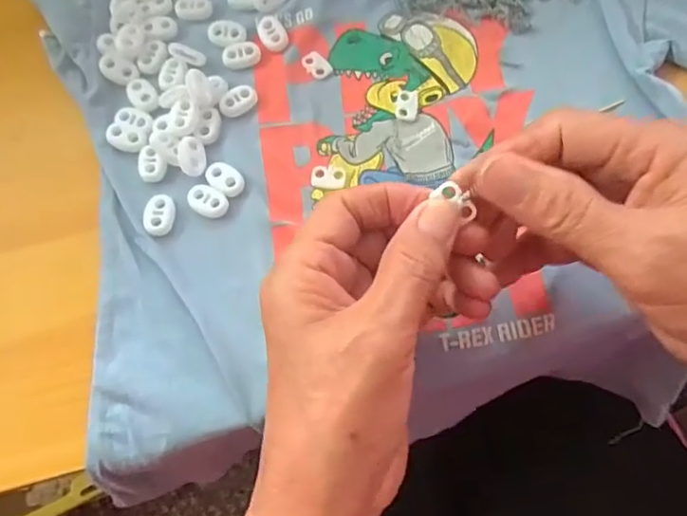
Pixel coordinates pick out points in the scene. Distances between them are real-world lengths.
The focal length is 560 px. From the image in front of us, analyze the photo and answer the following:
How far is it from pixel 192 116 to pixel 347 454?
8.21 inches

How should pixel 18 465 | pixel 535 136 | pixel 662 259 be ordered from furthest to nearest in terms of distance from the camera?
pixel 18 465
pixel 535 136
pixel 662 259

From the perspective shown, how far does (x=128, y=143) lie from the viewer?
0.31 metres

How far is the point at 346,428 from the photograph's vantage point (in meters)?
0.18

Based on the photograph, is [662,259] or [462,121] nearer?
[662,259]

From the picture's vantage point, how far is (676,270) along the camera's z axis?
0.594ft

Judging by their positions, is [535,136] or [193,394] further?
[193,394]

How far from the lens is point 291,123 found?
1.043 feet

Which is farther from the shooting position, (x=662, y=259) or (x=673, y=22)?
(x=673, y=22)

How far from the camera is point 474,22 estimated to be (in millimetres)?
334

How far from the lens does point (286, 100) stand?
0.32 m

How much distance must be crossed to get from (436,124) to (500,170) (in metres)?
0.12

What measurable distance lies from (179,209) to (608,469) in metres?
0.32

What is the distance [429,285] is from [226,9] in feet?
0.78

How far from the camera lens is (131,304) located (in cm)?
28.6

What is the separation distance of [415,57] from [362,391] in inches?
8.62

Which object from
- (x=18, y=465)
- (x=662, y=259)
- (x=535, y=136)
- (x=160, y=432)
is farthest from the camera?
(x=18, y=465)

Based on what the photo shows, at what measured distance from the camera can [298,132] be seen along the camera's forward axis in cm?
31.6

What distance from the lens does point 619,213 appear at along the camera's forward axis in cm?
19.3

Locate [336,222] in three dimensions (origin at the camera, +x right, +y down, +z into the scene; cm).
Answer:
(-0.3, -1.4, 22.1)

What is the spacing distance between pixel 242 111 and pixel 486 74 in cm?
14.0

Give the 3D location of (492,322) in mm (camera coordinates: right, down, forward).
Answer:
(73, 31, 274)

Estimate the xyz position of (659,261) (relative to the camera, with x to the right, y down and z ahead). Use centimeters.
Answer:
(10.2, 0.1, 18.3)
